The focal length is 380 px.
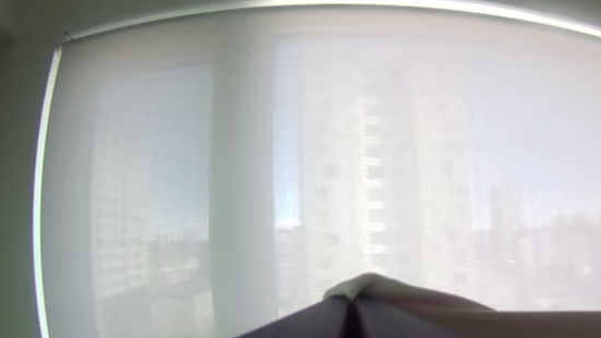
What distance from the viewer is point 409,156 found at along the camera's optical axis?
0.77m

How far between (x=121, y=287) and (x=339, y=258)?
1.628ft

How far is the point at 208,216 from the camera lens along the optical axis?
772mm

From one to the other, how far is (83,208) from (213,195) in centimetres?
34.6

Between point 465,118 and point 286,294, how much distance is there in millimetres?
544

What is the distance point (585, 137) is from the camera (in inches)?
29.46

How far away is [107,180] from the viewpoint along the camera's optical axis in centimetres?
80.3

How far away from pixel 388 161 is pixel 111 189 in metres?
0.63

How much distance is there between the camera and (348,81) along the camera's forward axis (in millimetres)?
805

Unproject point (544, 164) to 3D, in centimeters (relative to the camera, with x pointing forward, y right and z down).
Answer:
(74.4, 56.6, -2.3)

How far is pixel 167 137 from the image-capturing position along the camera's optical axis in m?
0.81

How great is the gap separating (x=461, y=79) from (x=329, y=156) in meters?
0.36

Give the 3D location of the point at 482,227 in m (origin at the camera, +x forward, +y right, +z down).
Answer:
(0.729, 0.388, 0.121)

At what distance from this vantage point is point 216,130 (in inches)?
31.64

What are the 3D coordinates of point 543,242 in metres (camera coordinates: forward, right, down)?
(0.711, 0.549, 0.159)

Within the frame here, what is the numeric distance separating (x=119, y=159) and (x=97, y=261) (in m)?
0.24

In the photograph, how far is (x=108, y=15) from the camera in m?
0.87

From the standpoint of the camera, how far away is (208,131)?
805 mm

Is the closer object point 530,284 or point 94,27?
point 530,284
